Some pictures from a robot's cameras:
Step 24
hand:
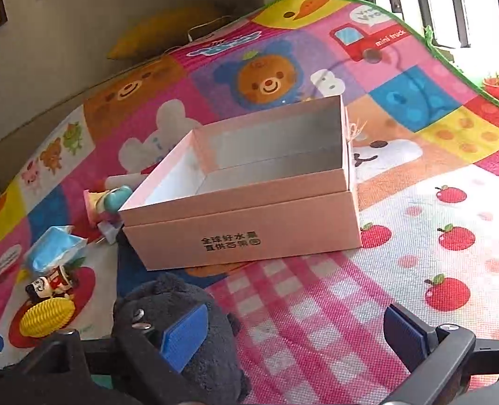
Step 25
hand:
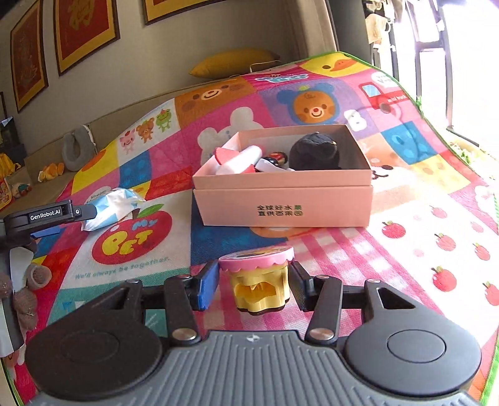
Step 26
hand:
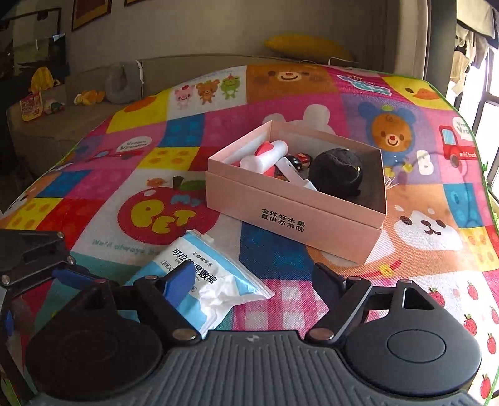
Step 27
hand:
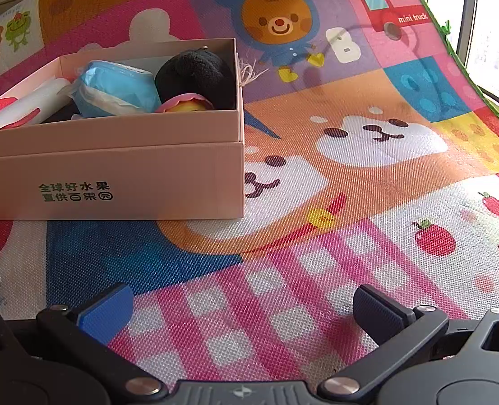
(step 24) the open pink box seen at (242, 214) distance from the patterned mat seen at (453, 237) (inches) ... 6.3
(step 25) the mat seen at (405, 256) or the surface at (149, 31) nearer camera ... mat seen at (405, 256)
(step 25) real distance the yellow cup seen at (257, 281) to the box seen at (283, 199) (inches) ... 5.4
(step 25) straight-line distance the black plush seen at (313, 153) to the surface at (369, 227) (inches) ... 4.4
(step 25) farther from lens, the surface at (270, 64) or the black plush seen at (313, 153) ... surface at (270, 64)
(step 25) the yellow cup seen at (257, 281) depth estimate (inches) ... 4.7
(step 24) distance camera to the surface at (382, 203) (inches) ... 11.6
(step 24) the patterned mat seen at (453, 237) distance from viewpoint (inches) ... 9.0
